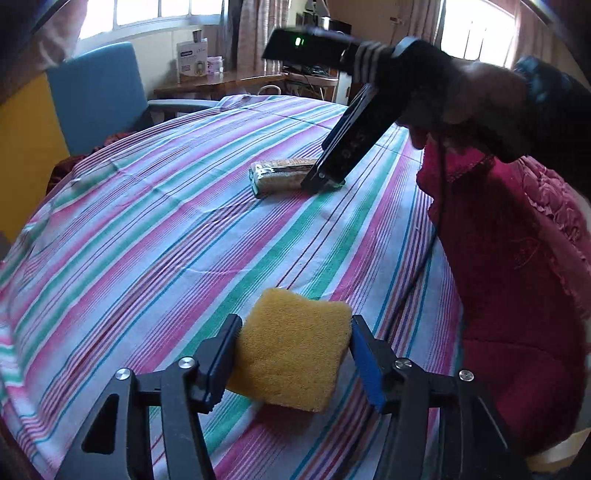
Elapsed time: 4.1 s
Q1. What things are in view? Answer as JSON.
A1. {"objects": ["yellow sponge", "striped cloth", "shiny wrapped packet", "black robotic grippers", "blue and yellow chair", "dark red fabric", "windows", "curtains", "wooden table"]}

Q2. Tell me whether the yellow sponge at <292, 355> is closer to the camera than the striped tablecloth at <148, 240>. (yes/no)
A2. Yes.

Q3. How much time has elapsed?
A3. 4.1 s

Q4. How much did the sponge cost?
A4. Can't tell from the photo.

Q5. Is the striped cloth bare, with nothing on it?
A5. No, there are items lying on it.

